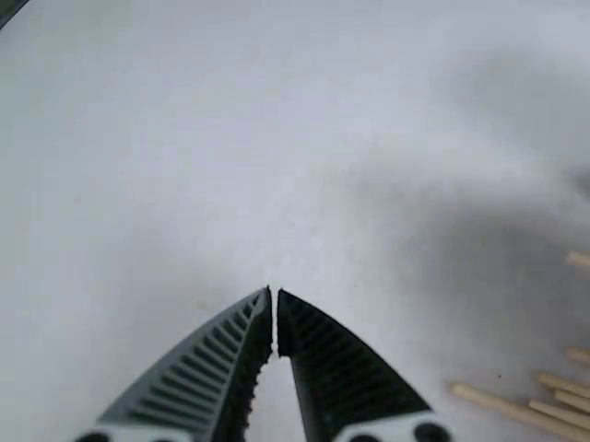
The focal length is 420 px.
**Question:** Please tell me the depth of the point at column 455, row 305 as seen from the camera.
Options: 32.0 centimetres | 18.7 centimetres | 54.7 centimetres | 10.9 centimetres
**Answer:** 18.7 centimetres

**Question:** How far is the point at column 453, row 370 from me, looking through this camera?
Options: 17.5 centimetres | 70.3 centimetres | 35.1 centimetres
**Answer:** 17.5 centimetres

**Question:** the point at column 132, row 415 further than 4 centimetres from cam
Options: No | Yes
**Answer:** Yes

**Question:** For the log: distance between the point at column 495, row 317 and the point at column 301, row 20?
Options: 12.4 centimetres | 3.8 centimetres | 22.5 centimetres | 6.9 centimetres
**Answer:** 22.5 centimetres

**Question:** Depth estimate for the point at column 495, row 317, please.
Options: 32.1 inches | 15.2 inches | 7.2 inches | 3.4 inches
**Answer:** 7.2 inches

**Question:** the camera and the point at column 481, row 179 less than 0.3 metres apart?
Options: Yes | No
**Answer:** Yes

